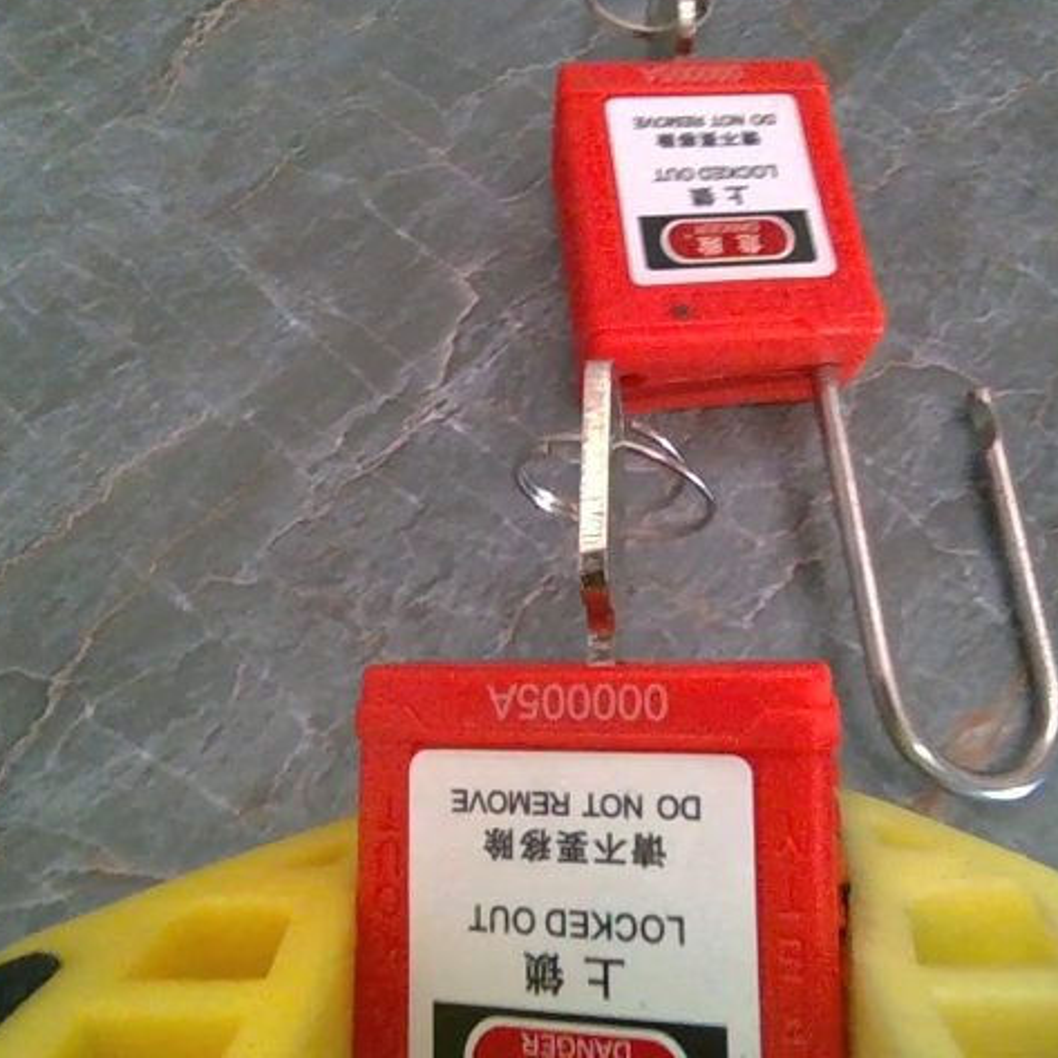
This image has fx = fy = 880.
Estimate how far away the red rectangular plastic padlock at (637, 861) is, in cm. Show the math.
Actual size ≈ 3.7 cm
Opposite edges: (359, 861), (839, 861)
Size in pixels = 839 − 359 = 480 px
Distance = focal length × actual size / size in pixels = 880 × 3.7 / 480 = 6.8 cm
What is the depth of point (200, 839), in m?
0.102
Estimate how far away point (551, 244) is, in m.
0.136
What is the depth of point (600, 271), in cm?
11.0
